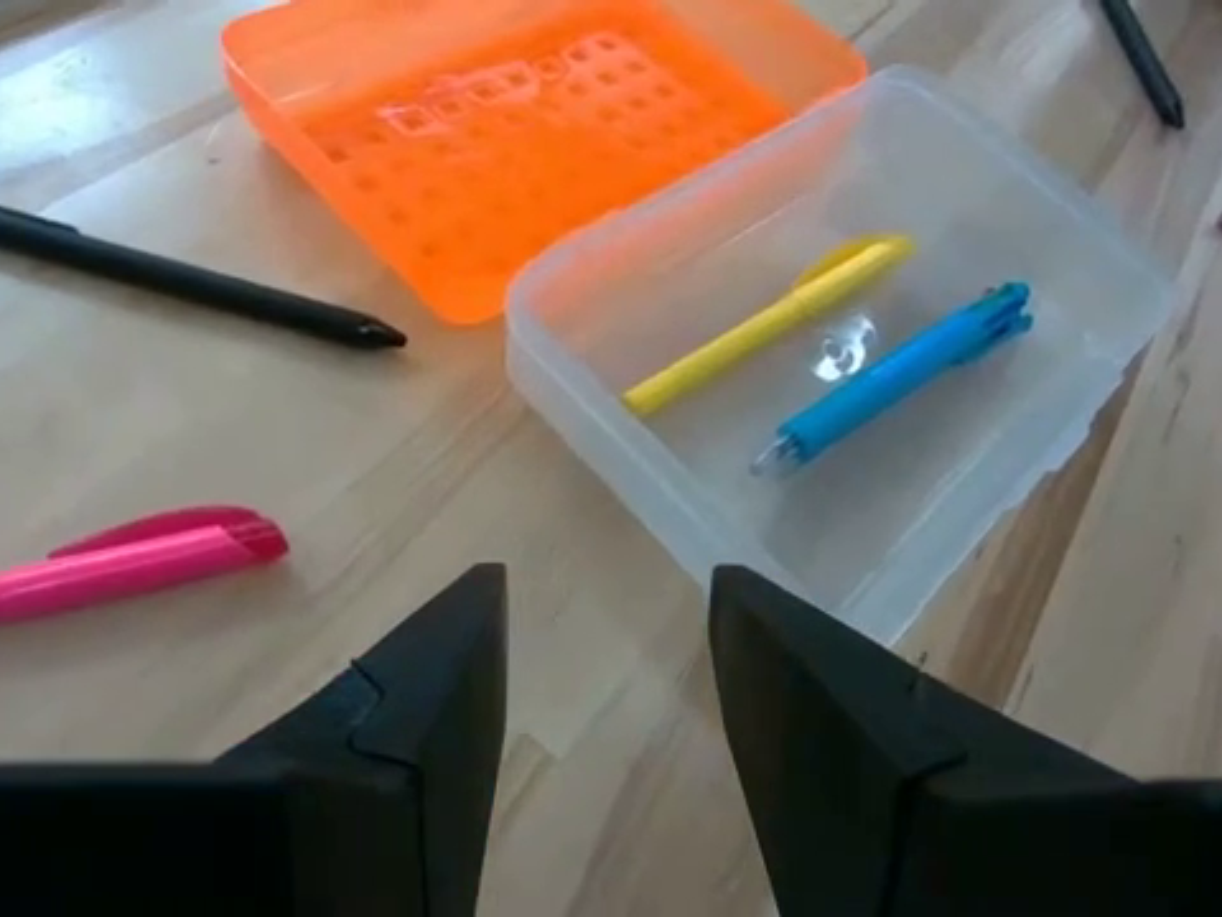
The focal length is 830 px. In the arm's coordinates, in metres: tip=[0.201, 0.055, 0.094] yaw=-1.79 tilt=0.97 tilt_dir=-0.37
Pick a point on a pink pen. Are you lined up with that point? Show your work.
Pink pen: at (187, 546)
Spot straight below the gripper: (502, 791)
Offset right in the image ≈ -0.080 m
Offset up in the image ≈ 0.049 m
Image right, in the arm's axes = (cos(yaw), sin(yaw)) = (cos(-1.79), sin(-1.79)) = (-0.217, -0.976)
Image up, in the arm's axes = (-sin(yaw), cos(yaw)) = (0.976, -0.217)
Move = offset right × image right + offset up × image up = -0.080 × (-0.217, -0.976) + 0.049 × (0.976, -0.217) = (0.065, 0.067) m
Goal = tip + move = (0.201, 0.055) + (0.065, 0.067) = (0.266, 0.122) m
Distance to move = √(0.065² + 0.067²) = 0.093 m
Lined up (within 0.02 m)? 0.093 ≥ 0.02, so no
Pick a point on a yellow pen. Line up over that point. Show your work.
Yellow pen: at (854, 266)
Spot straight below the gripper: (502, 791)
Offset right in the image ≈ 0.117 m
Offset up in the image ≈ 0.178 m
Image right, in the arm's axes = (cos(yaw), sin(yaw)) = (cos(-1.79), sin(-1.79)) = (-0.217, -0.976)
Image up, in the arm's axes = (-sin(yaw), cos(yaw)) = (0.976, -0.217)
Move = offset right × image right + offset up × image up = 0.117 × (-0.217, -0.976) + 0.178 × (0.976, -0.217) = (0.148, -0.153) m
Goal = tip + move = (0.201, 0.055) + (0.148, -0.153) = (0.349, -0.098) m
Distance to move = √(0.148² + (-0.153)²) = 0.213 m
Already lined up (within 0.02 m)? 0.213 ≥ 0.02, so no
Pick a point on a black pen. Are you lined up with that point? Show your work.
Black pen: at (16, 230)
Spot straight below the gripper: (502, 791)
Offset right in the image ≈ -0.148 m
Offset up in the image ≈ 0.144 m
Image right, in the arm's axes = (cos(yaw), sin(yaw)) = (cos(-1.79), sin(-1.79)) = (-0.217, -0.976)
Image up, in the arm's axes = (-sin(yaw), cos(yaw)) = (0.976, -0.217)
Move = offset right × image right + offset up × image up = -0.148 × (-0.217, -0.976) + 0.144 × (0.976, -0.217) = (0.173, 0.113) m
Goal = tip + move = (0.201, 0.055) + (0.173, 0.113) = (0.374, 0.168) m
Distance to move = √(0.173² + 0.113²) = 0.207 m
Lined up (within 0.02 m)? 0.207 ≥ 0.02, so no
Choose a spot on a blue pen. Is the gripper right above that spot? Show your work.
Blue pen: at (989, 319)
Spot straight below the gripper: (502, 791)
Offset right in the image ≈ 0.164 m
Offset up in the image ≈ 0.159 m
Image right, in the arm's axes = (cos(yaw), sin(yaw)) = (cos(-1.79), sin(-1.79)) = (-0.217, -0.976)
Image up, in the arm's axes = (-sin(yaw), cos(yaw)) = (0.976, -0.217)
Move = offset right × image right + offset up × image up = 0.164 × (-0.217, -0.976) + 0.159 × (0.976, -0.217) = (0.120, -0.195) m
Goal = tip + move = (0.201, 0.055) + (0.120, -0.195) = (0.321, -0.140) m
Distance to move = √(0.120² + (-0.195)²) = 0.229 m
Lined up (within 0.02 m)? 0.229 ≥ 0.02, so no
